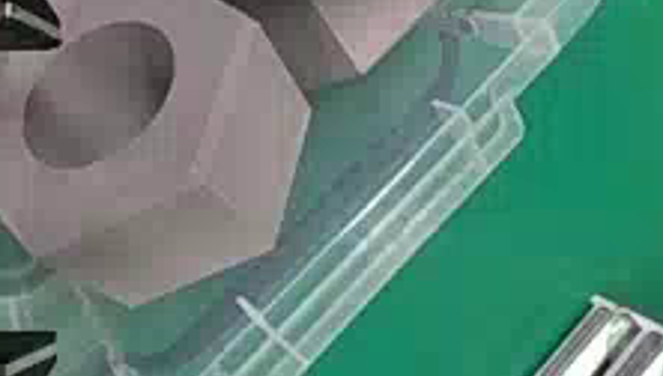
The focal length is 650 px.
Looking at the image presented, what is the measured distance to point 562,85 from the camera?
42.8 centimetres

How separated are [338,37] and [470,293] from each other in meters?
0.25

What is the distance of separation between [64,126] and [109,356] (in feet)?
0.26

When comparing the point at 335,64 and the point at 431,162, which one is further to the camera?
the point at 335,64

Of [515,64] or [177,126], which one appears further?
[515,64]

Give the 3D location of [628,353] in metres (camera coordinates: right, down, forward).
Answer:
(0.206, 0.115, 0.444)

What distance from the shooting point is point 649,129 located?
0.48m

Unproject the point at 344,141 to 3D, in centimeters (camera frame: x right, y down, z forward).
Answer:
(0.5, -1.7, 23.1)

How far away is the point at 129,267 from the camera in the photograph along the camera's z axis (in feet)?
0.59

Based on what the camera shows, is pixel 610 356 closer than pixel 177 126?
No

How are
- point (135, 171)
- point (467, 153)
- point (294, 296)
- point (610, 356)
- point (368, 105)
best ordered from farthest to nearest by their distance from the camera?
point (610, 356) → point (368, 105) → point (467, 153) → point (294, 296) → point (135, 171)

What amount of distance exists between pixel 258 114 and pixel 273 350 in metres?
0.07

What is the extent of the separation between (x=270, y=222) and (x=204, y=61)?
0.05m

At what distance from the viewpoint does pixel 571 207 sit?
460 millimetres

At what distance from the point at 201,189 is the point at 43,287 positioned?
0.501 ft

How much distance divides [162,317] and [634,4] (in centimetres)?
38.7

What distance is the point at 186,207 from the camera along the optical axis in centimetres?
16.4

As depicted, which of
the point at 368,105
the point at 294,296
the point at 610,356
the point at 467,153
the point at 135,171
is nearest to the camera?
the point at 135,171

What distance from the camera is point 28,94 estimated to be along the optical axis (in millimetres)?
192

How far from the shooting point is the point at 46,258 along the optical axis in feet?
0.55

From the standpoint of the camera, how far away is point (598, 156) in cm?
46.1

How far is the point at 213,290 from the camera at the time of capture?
21.2 cm

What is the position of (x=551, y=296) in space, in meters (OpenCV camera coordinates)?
(0.162, 0.080, 0.473)
